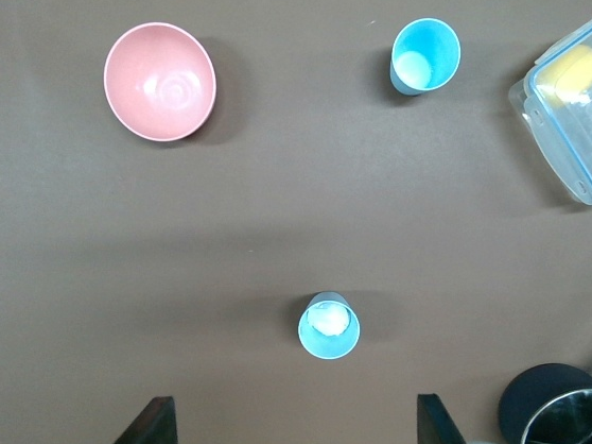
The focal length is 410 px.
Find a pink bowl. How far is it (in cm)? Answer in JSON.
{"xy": [158, 74], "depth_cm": 52.6}
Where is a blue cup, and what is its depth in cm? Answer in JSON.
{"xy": [427, 50], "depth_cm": 51.8}
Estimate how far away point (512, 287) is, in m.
0.59
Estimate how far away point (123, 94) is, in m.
0.51
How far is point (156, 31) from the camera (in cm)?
49.0
